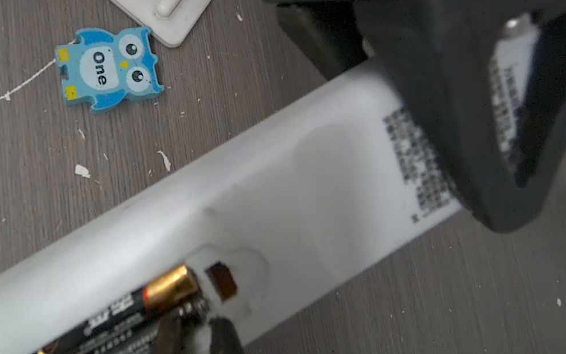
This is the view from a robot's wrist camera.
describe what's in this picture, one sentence A black gripper is over a long white device with batteries at one end and a printed code label, on a dark wood-grain surface with a blue owl-shaped piece nearby.
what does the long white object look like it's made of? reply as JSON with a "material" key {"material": "plastic"}
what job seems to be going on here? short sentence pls It looks like batteries are being fitted into or taken out of a white device.
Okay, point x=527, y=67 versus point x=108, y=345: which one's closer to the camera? point x=108, y=345
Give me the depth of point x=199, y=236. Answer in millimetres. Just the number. 93
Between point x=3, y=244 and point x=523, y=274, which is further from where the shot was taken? point x=523, y=274
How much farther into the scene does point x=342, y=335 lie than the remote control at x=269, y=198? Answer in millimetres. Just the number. 262
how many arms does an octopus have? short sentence An octopus has eight arms.
